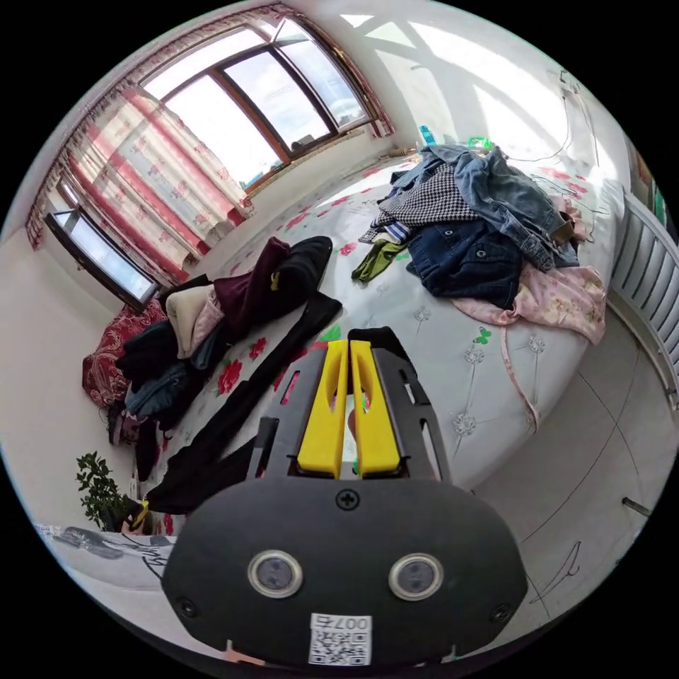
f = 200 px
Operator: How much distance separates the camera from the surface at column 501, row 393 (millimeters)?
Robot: about 230 millimeters
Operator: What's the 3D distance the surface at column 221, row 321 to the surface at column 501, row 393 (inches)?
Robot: about 31 inches
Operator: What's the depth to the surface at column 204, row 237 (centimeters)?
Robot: about 125 centimeters
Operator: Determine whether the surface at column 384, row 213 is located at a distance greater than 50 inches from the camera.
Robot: nope
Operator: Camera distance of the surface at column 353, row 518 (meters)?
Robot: about 0.04 meters
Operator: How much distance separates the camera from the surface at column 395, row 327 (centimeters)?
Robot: about 39 centimeters
